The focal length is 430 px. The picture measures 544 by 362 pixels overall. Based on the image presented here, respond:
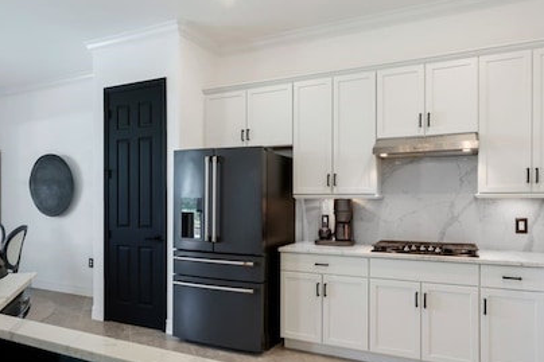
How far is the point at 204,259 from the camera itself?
3.76 metres

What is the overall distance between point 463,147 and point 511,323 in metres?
1.27

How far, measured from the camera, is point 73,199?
5745 mm

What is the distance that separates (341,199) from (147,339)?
2195 mm

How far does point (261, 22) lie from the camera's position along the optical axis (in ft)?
13.6

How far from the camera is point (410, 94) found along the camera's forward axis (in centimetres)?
358

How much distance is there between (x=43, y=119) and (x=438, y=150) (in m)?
5.31

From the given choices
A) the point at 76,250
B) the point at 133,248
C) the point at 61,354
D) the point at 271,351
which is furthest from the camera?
the point at 76,250

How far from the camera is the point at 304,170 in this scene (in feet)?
12.9

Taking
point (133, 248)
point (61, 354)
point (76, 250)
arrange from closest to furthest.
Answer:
point (61, 354)
point (133, 248)
point (76, 250)

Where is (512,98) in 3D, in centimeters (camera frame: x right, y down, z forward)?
(175, -59, 328)

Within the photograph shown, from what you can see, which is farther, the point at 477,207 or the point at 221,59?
the point at 221,59

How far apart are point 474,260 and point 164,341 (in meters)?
2.69

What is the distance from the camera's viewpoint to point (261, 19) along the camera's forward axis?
408 centimetres

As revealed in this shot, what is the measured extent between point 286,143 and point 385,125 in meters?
0.90

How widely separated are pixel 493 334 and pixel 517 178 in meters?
1.14

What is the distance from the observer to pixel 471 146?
3.24 m

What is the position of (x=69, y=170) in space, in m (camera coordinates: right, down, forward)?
(-2.76, -0.14, 5.75)

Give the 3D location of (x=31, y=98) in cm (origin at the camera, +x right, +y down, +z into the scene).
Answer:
(-350, -119, 618)

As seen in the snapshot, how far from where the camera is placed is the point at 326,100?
12.7 feet

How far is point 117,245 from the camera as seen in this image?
172 inches

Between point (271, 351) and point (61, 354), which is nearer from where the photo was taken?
point (61, 354)

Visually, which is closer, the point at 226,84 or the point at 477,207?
the point at 477,207
